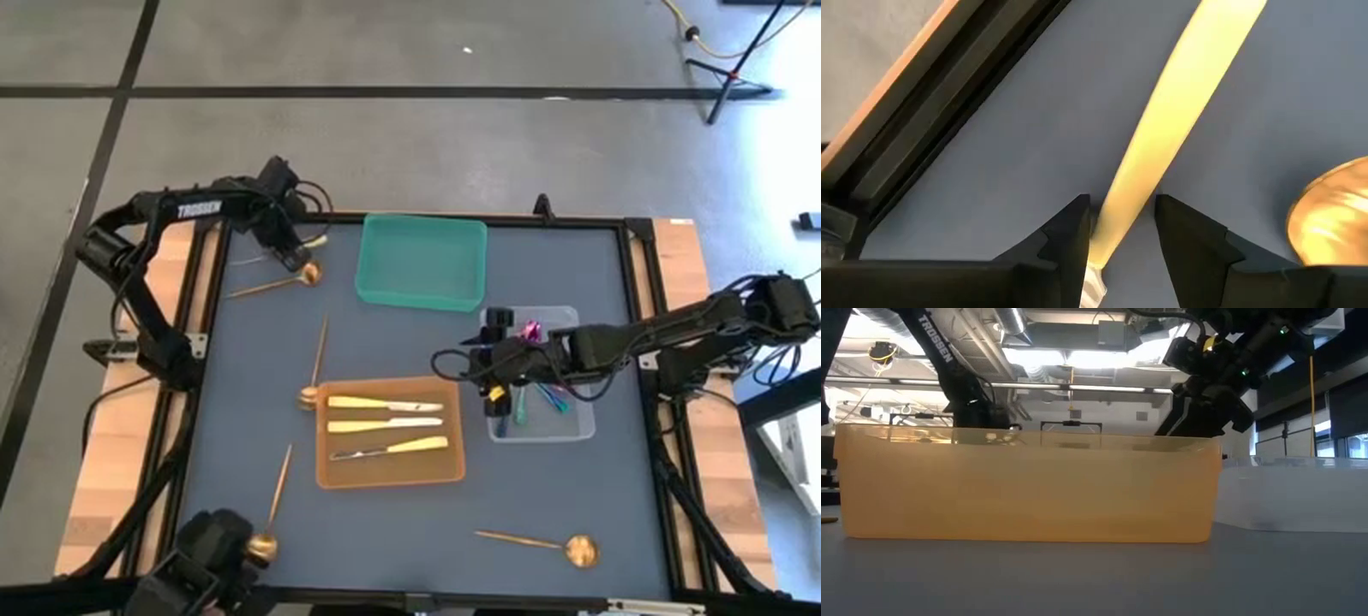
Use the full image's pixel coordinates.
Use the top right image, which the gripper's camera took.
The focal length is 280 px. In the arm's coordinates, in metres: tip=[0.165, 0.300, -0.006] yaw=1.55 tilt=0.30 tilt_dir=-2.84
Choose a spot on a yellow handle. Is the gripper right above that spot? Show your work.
Yellow handle: pixel (1162, 138)
Where the gripper would land: (1123, 203)
Error right in the image ~ 0.015 m
Error up in the image ~ 0.026 m
Image right, in the arm's axes = (cos(yaw), sin(yaw)) = (cos(1.55), sin(1.55)) = (0.021, 1.000)
Image up, in the arm's axes = (-sin(yaw), cos(yaw)) = (-1.000, 0.021)
Move = error right * image right + error up * image up = 0.015 * (0.021, 1.000) + 0.026 * (-1.000, 0.021) = (-0.026, 0.016) m
Goal = tip + move = (0.165, 0.300) + (-0.026, 0.016) = (0.139, 0.316) m
Length of the move = sqrt((-0.026)**2 + 0.016**2) = 0.031 m
Lined up (within 0.02 m)? 0.031 >= 0.02, so no
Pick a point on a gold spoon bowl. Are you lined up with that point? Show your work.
Gold spoon bowl: pixel (1334, 214)
Where the gripper would land: (1123, 203)
Error right in the image ~ 0.081 m
Error up in the image ~ -0.003 m
Image right, in the arm's axes = (cos(yaw), sin(yaw)) = (cos(1.55), sin(1.55)) = (0.021, 1.000)
Image up, in the arm's axes = (-sin(yaw), cos(yaw)) = (-1.000, 0.021)
Move = error right * image right + error up * image up = 0.081 * (0.021, 1.000) + (-0.003) * (-1.000, 0.021) = (0.005, 0.081) m
Goal = tip + move = (0.165, 0.300) + (0.005, 0.081) = (0.170, 0.381) m
Length of the move = sqrt(0.005**2 + 0.081**2) = 0.081 m
Lined up (within 0.02 m)? 0.081 >= 0.02, so no
